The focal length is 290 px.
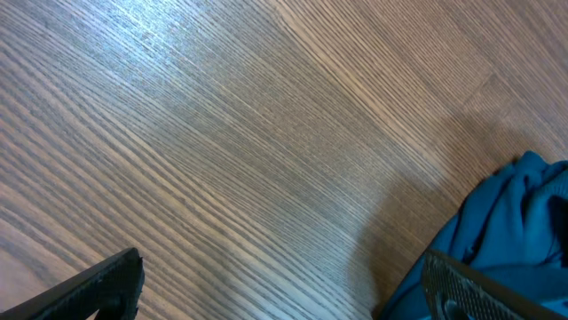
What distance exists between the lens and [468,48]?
0.232 meters

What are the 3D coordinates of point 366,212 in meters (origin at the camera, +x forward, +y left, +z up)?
(0.236, -0.067, -0.043)

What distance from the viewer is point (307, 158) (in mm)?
219

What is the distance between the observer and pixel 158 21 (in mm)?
185

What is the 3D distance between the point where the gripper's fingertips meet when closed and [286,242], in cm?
13.4

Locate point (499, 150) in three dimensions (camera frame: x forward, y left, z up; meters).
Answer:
(0.253, -0.191, 0.009)

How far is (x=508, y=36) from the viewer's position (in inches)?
9.36

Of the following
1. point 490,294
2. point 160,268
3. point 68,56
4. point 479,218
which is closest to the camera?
point 490,294

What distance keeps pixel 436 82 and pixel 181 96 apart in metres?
0.196

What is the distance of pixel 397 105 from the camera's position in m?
0.227

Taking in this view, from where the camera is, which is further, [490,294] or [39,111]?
[39,111]

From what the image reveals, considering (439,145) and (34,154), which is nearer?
(34,154)

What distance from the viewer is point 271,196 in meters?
0.218

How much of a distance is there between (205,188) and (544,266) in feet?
0.840

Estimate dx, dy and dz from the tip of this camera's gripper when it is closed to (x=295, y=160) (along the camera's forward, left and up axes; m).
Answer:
(0.122, -0.009, 0.034)

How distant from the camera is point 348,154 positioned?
0.225 meters

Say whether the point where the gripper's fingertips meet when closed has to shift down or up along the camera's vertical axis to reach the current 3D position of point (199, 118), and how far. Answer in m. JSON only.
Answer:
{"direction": "up", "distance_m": 0.063}

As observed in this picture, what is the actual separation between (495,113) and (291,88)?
0.182 metres

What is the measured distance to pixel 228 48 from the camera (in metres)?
0.195

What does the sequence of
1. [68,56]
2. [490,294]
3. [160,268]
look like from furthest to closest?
[160,268] → [68,56] → [490,294]

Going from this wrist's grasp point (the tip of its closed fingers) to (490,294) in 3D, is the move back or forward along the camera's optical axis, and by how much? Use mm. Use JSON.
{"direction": "back", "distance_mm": 30}

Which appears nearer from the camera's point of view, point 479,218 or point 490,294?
point 490,294

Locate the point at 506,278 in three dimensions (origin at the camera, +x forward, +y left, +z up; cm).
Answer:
(20.9, -16.3, -8.6)

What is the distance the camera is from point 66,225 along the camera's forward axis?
0.631ft

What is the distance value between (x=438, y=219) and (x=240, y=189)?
17.5 centimetres

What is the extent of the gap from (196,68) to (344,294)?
21.4cm

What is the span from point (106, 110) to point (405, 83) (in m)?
0.216
